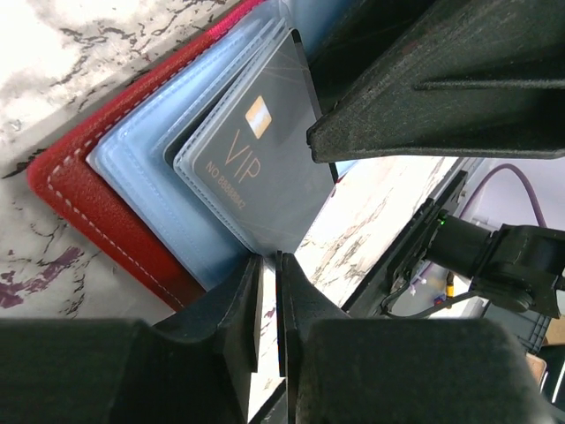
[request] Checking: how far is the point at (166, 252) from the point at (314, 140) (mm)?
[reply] About 59 millimetres.
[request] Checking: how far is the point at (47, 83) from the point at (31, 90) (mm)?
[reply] About 3 millimetres.
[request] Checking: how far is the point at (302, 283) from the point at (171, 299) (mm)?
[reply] About 50 millimetres.
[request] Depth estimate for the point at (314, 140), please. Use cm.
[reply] About 10.6 centimetres from the camera.
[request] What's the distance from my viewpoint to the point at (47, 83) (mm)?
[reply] That's 74 millimetres.
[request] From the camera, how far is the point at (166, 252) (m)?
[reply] I'd estimate 0.110 metres.
